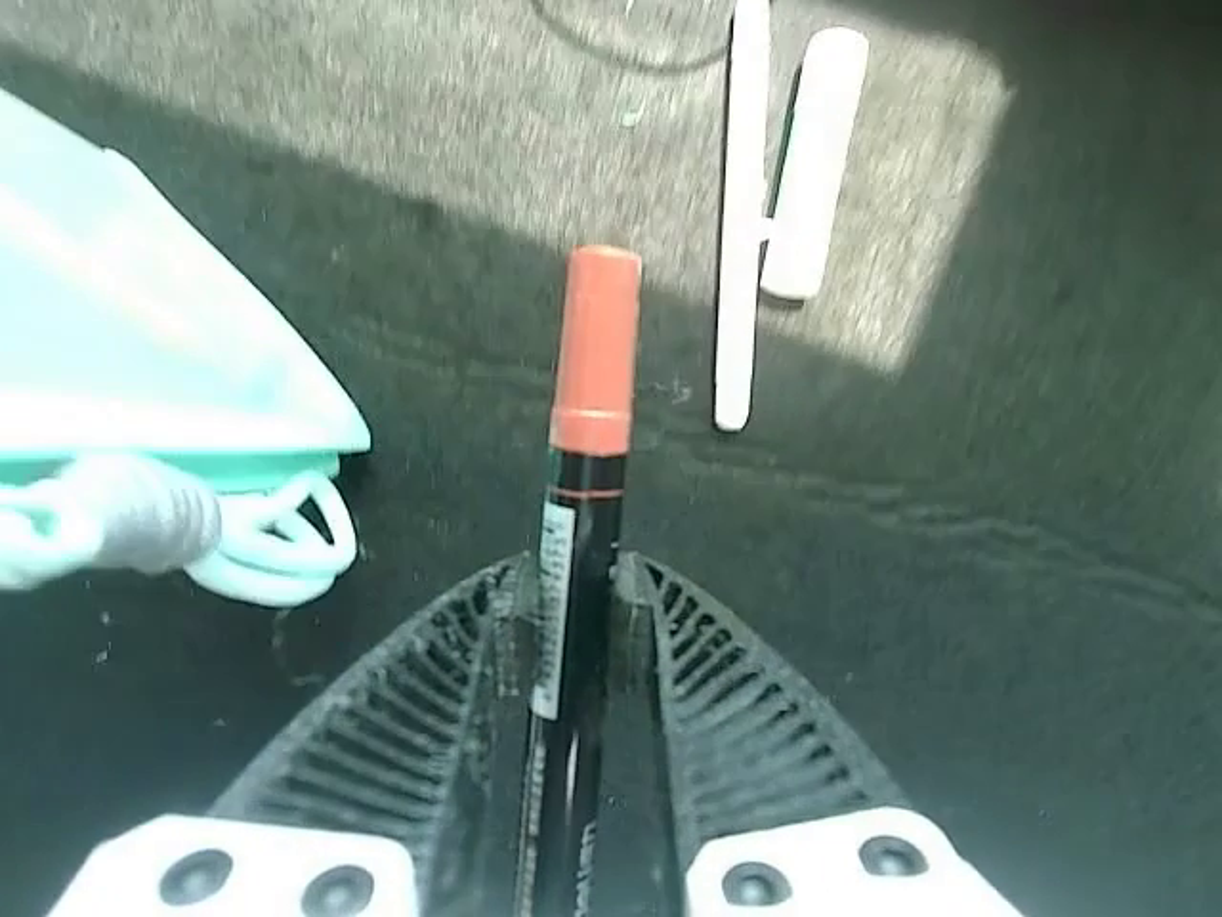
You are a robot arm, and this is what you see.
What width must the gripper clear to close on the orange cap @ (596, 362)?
1.2 cm
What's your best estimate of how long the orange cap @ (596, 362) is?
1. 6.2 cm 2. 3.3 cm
2
